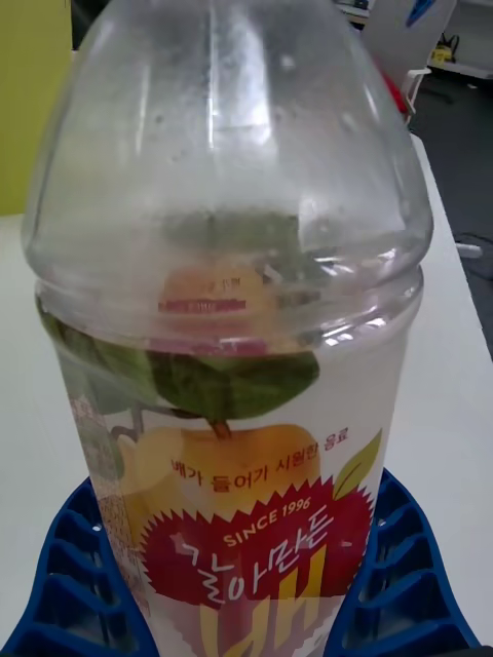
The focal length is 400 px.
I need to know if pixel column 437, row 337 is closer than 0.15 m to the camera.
No
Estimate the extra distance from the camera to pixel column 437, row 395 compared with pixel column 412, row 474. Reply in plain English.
0.050 m.
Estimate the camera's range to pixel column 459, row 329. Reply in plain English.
Roughly 0.363 m.
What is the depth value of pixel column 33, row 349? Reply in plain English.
Close to 0.274 m.
